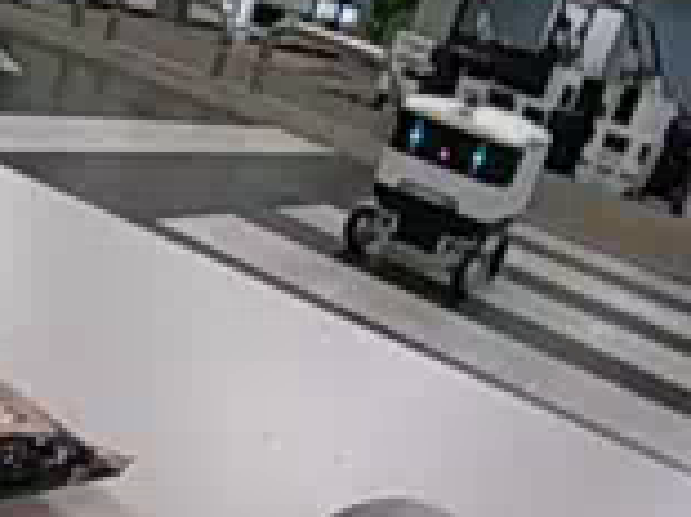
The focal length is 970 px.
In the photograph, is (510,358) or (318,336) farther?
(510,358)

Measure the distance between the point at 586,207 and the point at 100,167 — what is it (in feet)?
13.025

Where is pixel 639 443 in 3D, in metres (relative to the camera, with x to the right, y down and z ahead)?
(0.879, 0.571, 3.081)

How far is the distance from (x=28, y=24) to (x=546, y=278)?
5.197 meters

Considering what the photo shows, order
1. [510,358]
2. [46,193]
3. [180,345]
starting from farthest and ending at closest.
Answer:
[510,358], [46,193], [180,345]

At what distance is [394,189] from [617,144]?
548.3 centimetres

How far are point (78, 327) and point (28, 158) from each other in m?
3.725

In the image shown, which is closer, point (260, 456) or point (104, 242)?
point (260, 456)

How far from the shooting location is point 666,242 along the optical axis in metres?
6.988

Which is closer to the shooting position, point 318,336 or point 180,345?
point 180,345

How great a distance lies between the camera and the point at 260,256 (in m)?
3.720

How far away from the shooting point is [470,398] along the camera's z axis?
23.07 inches

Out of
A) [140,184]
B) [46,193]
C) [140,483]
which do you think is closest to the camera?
[140,483]

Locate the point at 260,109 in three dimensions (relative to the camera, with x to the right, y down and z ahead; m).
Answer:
(-0.654, -1.097, 7.305)

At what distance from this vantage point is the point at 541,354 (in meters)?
3.668

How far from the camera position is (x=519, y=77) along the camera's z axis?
1021.7cm

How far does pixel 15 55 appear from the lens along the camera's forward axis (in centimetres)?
661.9

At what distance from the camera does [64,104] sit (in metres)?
5.455

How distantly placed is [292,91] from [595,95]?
3037 mm

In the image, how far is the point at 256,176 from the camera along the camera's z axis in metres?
5.207

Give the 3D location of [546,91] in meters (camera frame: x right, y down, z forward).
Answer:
(1.899, -1.612, 10.137)

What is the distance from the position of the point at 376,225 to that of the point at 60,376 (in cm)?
385.7

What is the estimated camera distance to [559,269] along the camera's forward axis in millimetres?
5383
